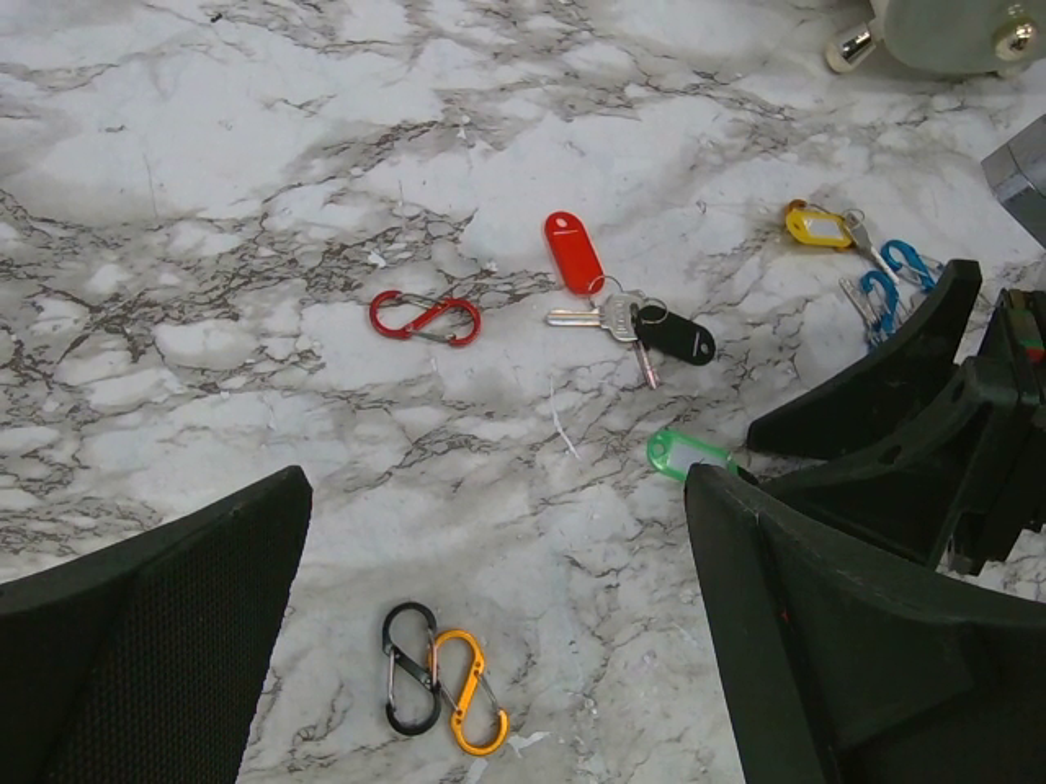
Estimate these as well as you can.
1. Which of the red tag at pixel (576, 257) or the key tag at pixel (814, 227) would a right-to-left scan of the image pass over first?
the key tag
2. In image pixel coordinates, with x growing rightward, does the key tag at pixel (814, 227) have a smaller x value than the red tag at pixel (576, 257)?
no
